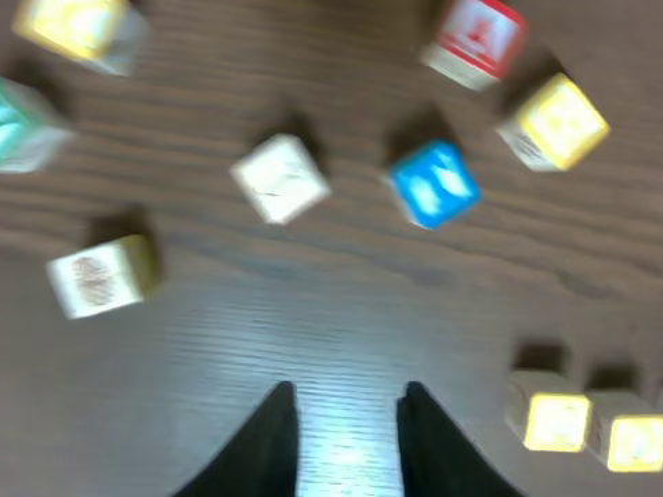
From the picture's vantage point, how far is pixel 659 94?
8.99 inches

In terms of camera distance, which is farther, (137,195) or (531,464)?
(531,464)

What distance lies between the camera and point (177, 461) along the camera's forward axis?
0.836ft

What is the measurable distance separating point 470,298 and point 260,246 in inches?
4.60

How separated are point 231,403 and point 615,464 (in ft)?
0.677

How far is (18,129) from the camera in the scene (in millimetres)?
197

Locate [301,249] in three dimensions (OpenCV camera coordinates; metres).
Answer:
(-0.015, 0.000, 0.237)

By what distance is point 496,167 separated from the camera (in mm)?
233

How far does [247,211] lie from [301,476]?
15.5cm

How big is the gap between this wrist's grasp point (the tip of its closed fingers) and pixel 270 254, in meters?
0.149

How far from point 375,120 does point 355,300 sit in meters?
0.094

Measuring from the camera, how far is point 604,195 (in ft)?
0.774

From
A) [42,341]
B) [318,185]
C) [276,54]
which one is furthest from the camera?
[42,341]

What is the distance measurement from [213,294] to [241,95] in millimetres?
103

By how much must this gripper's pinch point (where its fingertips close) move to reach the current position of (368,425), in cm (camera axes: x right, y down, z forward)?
(1.9, 6.7, 15.8)

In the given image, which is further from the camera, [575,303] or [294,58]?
[575,303]

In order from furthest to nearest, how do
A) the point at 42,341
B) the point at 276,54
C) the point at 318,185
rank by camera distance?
the point at 42,341
the point at 276,54
the point at 318,185

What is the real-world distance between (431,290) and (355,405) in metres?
0.077

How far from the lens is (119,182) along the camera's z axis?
230 mm

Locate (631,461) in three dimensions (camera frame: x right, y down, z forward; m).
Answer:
(0.157, 0.111, 0.227)

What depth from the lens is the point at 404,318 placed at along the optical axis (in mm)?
244

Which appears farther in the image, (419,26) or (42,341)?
(42,341)

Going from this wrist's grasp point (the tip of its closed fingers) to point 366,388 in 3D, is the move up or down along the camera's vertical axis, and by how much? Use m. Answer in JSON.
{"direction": "down", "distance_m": 0.044}

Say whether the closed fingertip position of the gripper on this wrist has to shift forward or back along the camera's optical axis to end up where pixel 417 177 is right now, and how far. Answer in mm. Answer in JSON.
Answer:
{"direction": "forward", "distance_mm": 108}

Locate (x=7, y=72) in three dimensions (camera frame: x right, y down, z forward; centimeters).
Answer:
(-15.8, -8.6, 22.2)

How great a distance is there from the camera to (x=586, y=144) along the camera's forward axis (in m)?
0.202

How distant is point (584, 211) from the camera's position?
0.237 m
